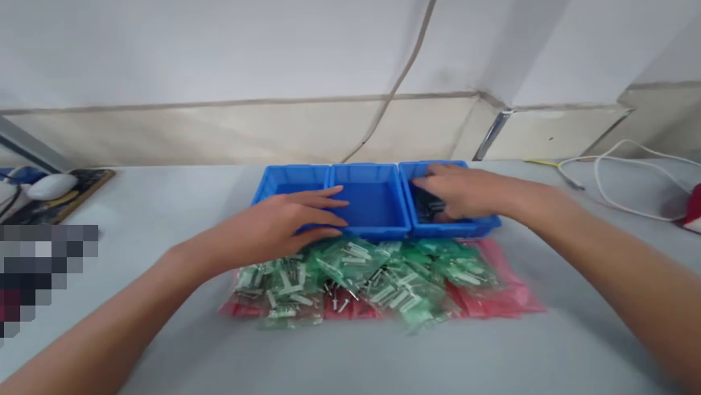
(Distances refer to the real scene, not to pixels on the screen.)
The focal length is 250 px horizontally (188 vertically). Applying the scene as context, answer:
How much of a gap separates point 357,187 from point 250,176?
0.206m

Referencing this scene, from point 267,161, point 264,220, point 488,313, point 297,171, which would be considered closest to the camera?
point 264,220

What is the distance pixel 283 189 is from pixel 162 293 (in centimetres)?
25.6

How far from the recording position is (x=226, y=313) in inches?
10.53

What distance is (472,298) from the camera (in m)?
0.254

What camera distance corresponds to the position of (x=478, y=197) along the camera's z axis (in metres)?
0.250

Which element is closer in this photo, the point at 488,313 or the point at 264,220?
the point at 264,220

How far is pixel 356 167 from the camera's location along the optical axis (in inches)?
15.16

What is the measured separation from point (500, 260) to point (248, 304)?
286 mm

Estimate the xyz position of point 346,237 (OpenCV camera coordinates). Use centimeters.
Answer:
(-0.6, 6.0, 30.1)

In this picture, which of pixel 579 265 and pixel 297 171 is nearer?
pixel 579 265

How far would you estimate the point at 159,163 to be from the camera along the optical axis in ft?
1.732

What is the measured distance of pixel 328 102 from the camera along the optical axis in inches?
16.57

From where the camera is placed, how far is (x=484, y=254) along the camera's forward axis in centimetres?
30.9

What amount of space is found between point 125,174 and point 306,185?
33.3cm

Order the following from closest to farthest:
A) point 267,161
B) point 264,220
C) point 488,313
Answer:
point 264,220 → point 488,313 → point 267,161

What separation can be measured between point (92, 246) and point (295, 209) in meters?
0.340

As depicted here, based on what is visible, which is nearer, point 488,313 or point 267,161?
point 488,313

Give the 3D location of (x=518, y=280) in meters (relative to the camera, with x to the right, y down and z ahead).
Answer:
(0.177, 0.115, 0.288)

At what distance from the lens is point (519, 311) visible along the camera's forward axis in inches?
10.38

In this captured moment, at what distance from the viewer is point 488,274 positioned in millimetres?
272

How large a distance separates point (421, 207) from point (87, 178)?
0.567m

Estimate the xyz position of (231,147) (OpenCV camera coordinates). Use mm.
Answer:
(-246, -139, 507)
